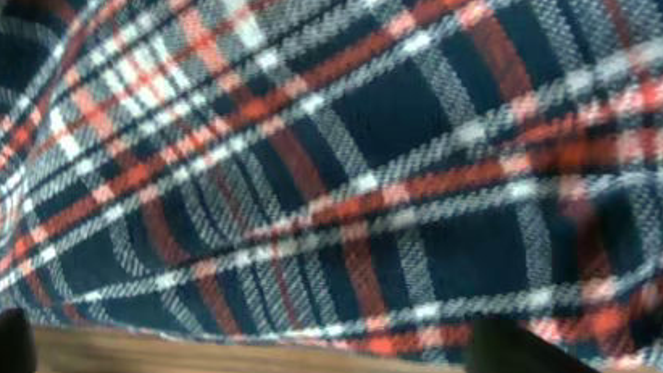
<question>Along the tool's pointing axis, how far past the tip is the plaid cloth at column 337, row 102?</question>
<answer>3.6 centimeters</answer>
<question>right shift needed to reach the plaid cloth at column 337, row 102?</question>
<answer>Yes</answer>
